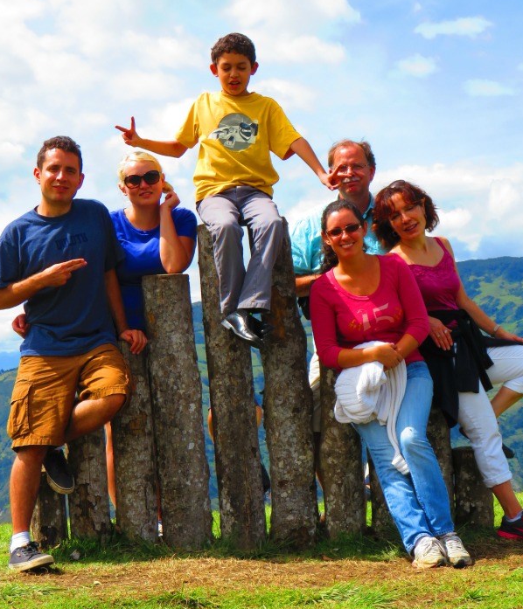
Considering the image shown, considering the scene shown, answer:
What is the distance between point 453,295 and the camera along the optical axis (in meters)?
7.32

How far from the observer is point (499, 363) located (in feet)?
23.7

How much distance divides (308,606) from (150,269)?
353 cm

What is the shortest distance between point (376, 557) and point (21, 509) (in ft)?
10.1

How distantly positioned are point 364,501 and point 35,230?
3941 mm

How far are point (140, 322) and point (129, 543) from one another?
80.6 inches

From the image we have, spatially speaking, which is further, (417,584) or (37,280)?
(37,280)

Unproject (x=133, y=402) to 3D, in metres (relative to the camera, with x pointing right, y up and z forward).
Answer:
(-1.19, -0.91, 6.96)

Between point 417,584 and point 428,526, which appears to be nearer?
point 417,584

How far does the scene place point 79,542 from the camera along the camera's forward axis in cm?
678

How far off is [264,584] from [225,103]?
4453 millimetres

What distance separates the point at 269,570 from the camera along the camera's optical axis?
6053 millimetres

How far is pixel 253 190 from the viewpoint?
7130 mm

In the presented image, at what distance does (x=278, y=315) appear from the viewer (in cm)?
706

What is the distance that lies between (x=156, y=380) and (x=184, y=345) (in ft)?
1.35

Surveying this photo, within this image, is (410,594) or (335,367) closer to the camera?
(410,594)

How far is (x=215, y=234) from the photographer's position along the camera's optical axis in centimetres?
674

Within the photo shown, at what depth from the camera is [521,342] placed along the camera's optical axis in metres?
7.29

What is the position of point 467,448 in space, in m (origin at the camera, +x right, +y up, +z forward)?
(1.98, -1.39, 7.22)

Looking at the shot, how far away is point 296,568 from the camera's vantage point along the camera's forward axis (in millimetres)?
6179

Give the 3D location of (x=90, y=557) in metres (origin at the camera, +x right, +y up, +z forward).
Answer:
(-1.51, -2.24, 6.59)
